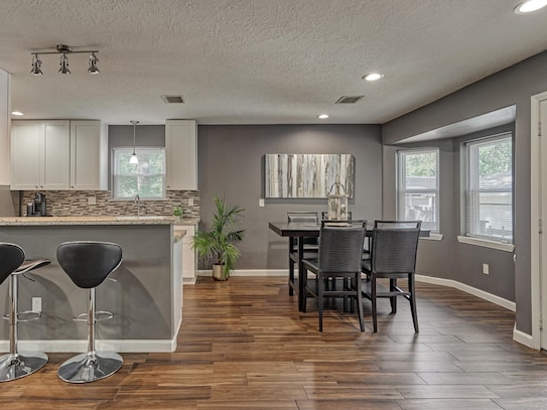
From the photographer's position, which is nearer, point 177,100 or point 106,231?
point 106,231

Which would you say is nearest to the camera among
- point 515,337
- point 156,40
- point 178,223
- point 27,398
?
point 27,398

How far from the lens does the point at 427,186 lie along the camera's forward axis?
513cm

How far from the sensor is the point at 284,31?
94.7 inches

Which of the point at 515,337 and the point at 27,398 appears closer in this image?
the point at 27,398

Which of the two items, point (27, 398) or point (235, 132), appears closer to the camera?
point (27, 398)

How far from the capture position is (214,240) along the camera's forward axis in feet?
16.5

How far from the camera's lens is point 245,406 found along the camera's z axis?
6.69 feet

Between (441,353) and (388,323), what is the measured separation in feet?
2.17

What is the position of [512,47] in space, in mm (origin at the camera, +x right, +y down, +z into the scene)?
(1772, -1172, 2735)

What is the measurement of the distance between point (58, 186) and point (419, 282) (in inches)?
208

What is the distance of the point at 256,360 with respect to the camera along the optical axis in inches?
103

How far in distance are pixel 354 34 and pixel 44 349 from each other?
10.7 feet

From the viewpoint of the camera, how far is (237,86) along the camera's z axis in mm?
3519

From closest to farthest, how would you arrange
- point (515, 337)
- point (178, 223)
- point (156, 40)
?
point (156, 40)
point (515, 337)
point (178, 223)

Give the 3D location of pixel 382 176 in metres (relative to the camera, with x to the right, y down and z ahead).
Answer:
(1.66, -0.44, 5.55)

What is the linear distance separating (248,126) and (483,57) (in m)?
3.24

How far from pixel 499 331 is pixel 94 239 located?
139 inches

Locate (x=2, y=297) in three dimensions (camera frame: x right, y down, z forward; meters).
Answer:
(-2.10, 0.72, 2.64)

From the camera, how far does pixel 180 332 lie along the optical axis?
10.1 ft

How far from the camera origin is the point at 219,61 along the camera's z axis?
9.48ft

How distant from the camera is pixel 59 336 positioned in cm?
266

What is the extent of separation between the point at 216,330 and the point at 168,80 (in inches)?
93.2
